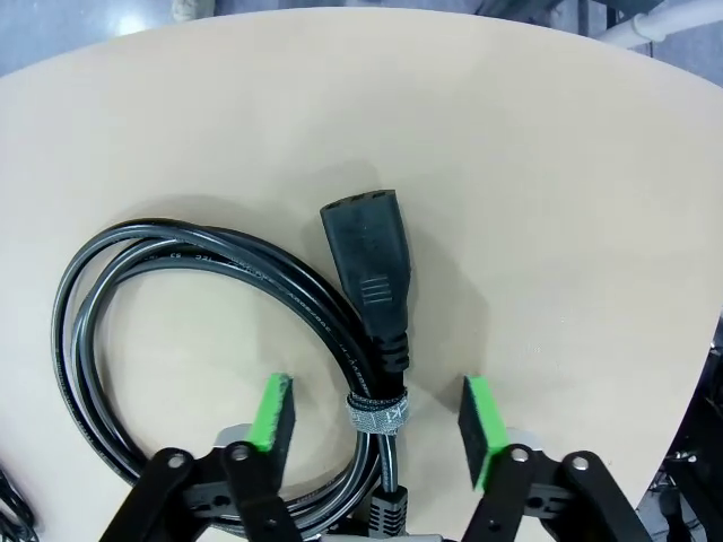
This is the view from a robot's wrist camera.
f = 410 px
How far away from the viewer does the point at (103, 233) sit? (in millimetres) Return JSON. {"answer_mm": 133}
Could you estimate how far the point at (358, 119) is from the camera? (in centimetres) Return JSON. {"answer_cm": 12.4}
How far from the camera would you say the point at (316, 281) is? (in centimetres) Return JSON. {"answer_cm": 13.6}
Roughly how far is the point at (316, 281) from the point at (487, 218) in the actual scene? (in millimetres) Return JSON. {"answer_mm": 61}
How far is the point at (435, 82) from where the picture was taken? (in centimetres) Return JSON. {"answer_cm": 11.9}
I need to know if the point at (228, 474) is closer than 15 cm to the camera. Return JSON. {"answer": true}
